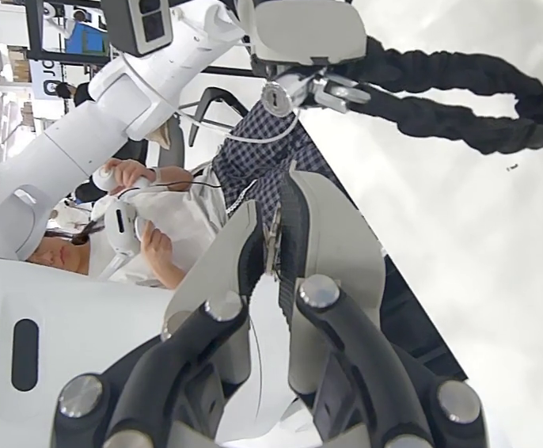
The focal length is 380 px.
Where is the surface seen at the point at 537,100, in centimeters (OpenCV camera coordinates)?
(22.7, -10.6, 30.1)

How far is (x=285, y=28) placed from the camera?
0.190 m

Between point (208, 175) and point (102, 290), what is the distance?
682 millimetres

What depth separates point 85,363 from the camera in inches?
15.24

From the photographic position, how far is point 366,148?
1.846 ft

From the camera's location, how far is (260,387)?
1.617 ft

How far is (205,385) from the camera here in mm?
81

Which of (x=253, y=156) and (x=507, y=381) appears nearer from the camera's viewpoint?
(x=507, y=381)

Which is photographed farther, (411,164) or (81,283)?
(411,164)

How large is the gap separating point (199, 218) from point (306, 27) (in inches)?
33.37

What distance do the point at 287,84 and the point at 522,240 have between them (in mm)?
325

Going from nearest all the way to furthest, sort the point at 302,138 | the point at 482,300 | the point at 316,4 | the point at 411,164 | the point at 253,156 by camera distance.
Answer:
the point at 316,4
the point at 482,300
the point at 411,164
the point at 302,138
the point at 253,156

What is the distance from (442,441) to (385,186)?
50.1cm

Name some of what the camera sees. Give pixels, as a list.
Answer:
- keyhole (272,97)

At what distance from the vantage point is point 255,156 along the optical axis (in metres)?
0.997

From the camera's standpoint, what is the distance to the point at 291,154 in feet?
3.068

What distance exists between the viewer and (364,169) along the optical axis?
0.574m

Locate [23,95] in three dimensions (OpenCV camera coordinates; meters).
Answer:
(-3.574, -1.838, 5.238)
